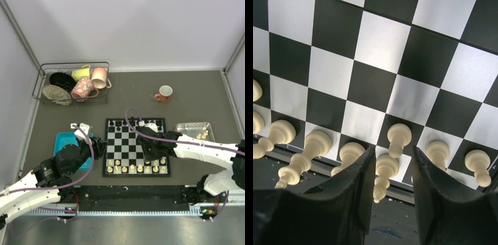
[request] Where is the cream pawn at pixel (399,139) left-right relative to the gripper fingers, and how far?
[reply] right: 0.4 centimeters
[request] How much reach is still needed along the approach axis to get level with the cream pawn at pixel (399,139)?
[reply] 1.5 centimeters
